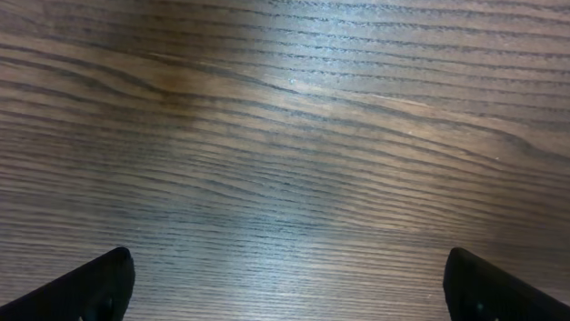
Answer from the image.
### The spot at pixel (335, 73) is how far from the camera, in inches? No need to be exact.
5 in

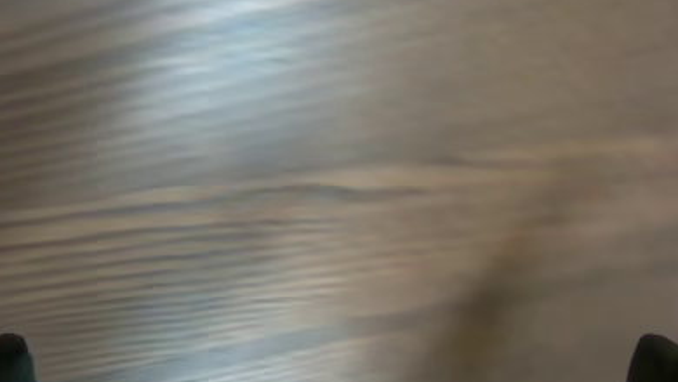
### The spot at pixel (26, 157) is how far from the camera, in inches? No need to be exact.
8 in

